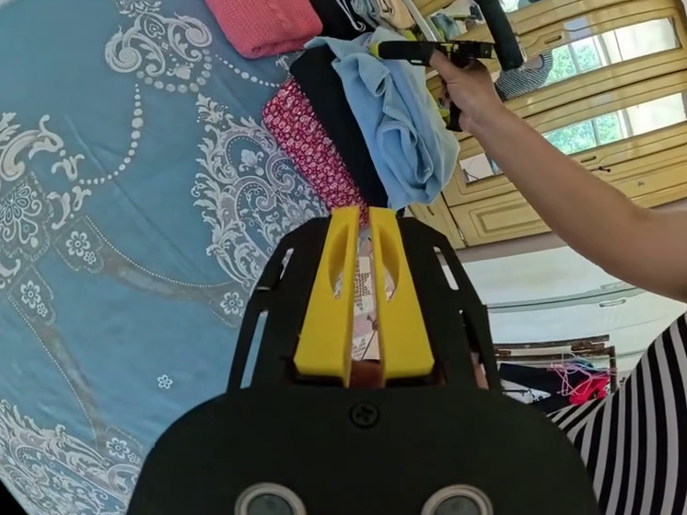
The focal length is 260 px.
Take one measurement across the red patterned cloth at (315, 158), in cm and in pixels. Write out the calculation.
Physical size ≈ 9.2 cm
Endpoints: (297, 170), (334, 146)
Size in pixels = √((334 - 297)² + (170 - 146)²) = 44 px
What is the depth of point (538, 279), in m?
1.592
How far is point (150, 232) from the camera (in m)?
0.317
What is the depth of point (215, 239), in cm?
39.9
